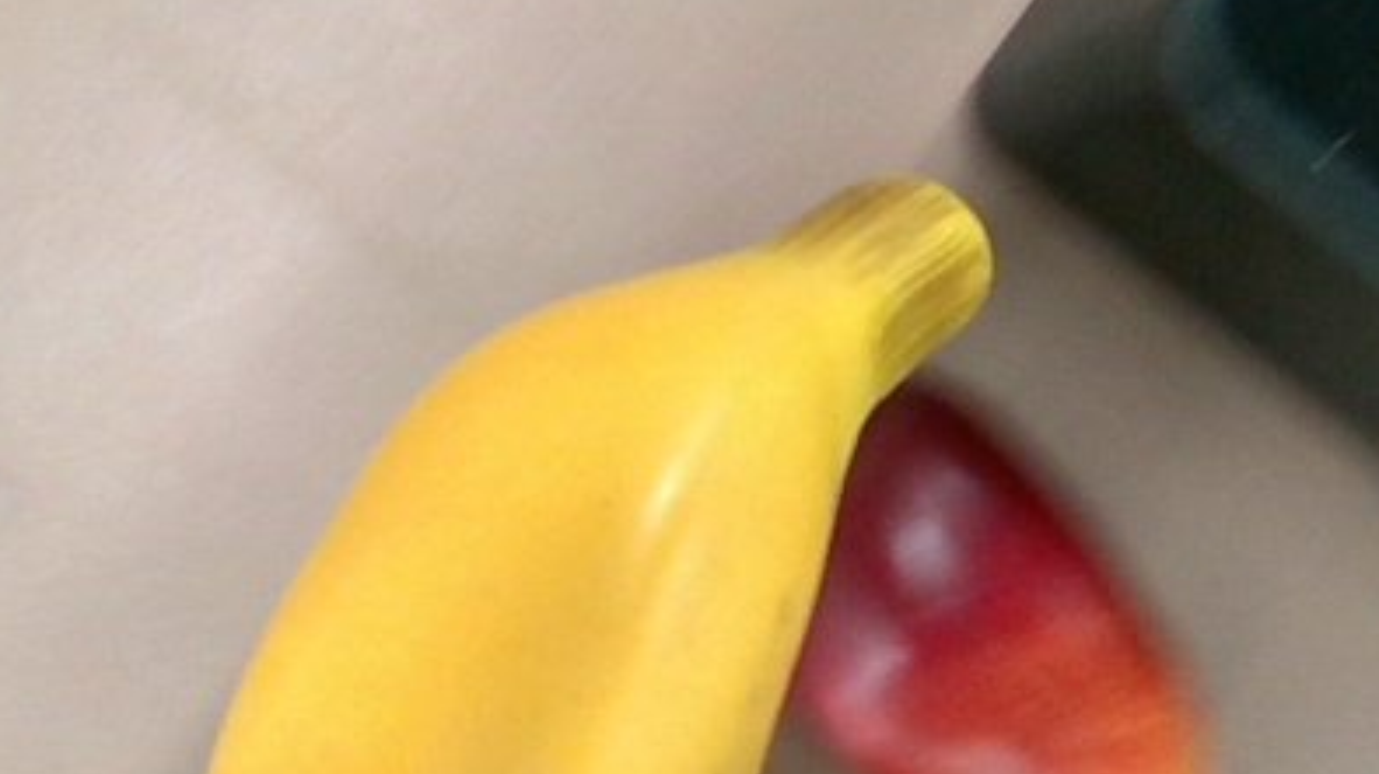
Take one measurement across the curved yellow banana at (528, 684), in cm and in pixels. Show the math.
Physical size ≈ 4.3 cm
Endpoints: (287, 599), (756, 764)
Apparent size = sqrt((756 - 287)^2 + (764 - 599)^2) = 497 px
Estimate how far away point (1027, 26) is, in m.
0.26
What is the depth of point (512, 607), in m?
0.11
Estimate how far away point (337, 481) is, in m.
0.28
